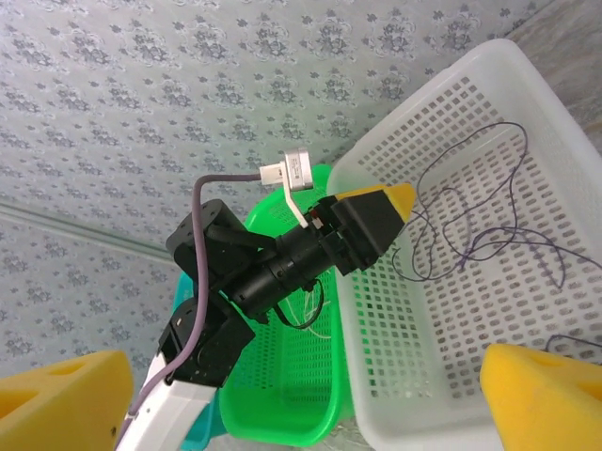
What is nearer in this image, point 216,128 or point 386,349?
point 386,349

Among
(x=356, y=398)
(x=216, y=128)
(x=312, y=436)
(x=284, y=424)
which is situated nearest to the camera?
(x=356, y=398)

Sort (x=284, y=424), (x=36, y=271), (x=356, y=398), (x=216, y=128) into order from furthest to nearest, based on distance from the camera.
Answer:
(x=36, y=271)
(x=216, y=128)
(x=284, y=424)
(x=356, y=398)

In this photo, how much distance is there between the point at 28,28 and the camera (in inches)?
19.62

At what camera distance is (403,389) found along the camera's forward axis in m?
0.391

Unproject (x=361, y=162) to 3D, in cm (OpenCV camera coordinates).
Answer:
(7.8, -8.4, 48.5)

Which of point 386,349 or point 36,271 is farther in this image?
point 36,271

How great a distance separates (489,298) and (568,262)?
81 mm

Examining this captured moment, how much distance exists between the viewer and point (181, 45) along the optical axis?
519 mm

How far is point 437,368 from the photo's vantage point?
40.9 centimetres

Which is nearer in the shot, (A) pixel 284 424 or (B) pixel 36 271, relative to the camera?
(A) pixel 284 424

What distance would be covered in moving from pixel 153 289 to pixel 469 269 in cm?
86.2

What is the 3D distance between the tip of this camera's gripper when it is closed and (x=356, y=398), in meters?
0.305

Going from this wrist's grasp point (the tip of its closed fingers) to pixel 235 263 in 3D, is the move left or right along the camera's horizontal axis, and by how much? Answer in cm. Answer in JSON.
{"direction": "left", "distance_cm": 6.2}

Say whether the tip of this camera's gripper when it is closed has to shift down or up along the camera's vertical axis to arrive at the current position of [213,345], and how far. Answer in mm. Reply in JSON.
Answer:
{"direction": "down", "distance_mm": 73}

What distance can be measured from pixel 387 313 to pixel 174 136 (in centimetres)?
49.3

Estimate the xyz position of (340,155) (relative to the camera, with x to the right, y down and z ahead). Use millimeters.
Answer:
(76, -138, 719)

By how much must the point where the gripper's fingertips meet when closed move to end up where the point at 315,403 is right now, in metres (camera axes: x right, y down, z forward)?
(0.018, 0.222, 0.436)

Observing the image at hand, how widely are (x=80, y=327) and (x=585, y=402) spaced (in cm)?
101.0

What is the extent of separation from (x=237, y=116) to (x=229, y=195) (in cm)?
24.3

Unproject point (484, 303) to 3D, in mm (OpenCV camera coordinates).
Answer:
(193, 81, 385)

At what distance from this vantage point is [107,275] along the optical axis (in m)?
0.951

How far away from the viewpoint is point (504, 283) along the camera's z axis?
0.375 meters

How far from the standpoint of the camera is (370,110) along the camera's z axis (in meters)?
0.621

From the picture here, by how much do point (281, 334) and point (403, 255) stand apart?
10.58 inches

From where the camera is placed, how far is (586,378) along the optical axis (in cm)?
7.1

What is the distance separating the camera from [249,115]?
2.067ft
